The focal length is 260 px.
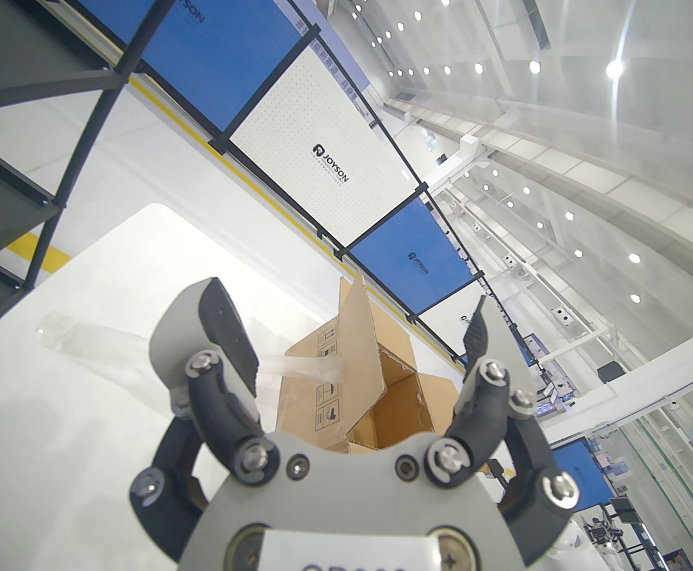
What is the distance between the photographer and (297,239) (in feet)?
7.641

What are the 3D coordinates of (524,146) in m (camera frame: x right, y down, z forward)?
(3.906, -3.173, 5.679)

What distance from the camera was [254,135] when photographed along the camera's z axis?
2.073 metres

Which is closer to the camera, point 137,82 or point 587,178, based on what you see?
point 137,82

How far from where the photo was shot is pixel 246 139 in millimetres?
2082

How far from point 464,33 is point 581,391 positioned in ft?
25.994

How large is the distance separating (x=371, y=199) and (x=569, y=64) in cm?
506.1

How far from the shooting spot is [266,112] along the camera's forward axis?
198.4 cm

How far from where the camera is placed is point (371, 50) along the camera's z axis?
6.347 m

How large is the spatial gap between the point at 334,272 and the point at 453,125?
6210 millimetres

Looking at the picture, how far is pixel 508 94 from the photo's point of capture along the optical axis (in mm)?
5389

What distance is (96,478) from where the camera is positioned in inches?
9.70

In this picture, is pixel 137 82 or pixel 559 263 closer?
pixel 137 82

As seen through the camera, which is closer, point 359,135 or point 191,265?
point 191,265

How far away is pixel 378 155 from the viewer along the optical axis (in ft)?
7.448

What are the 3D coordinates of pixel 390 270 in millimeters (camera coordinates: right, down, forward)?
(452, -178, 3058)

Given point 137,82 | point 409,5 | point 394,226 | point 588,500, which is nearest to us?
point 137,82

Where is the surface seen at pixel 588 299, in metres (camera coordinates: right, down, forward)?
(5.590, 0.327, 5.848)

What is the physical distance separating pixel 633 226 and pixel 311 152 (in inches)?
244.95

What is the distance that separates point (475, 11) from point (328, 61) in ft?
16.747

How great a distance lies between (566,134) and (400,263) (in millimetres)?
5200

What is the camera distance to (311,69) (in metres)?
1.837

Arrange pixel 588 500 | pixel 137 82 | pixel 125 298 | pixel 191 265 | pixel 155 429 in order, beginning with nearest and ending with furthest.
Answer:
pixel 155 429 → pixel 125 298 → pixel 191 265 → pixel 137 82 → pixel 588 500
